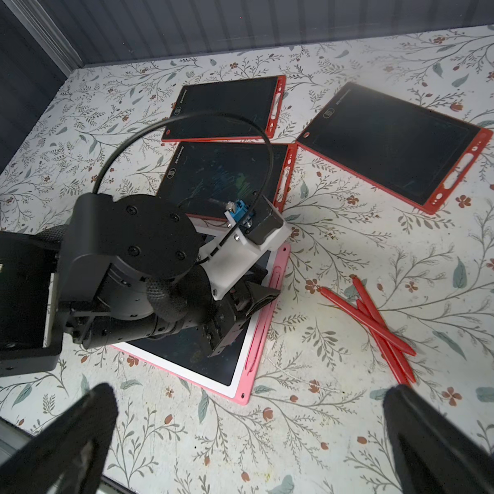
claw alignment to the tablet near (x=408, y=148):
Right 20.9 centimeters, then up 2.6 centimeters
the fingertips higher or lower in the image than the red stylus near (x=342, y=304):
Lower
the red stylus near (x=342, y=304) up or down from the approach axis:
Down
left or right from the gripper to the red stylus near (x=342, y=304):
Right
